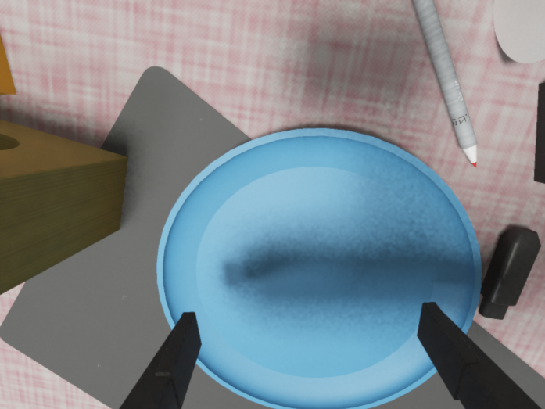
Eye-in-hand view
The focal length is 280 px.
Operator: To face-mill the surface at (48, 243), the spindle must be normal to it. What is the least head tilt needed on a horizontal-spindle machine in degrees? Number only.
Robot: 0
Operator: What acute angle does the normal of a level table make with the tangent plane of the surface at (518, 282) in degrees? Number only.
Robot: 89
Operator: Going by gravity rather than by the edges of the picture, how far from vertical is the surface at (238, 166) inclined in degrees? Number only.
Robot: 62
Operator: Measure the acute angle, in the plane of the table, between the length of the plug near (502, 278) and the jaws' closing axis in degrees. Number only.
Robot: 81
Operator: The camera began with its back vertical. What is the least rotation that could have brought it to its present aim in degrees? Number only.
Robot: 74
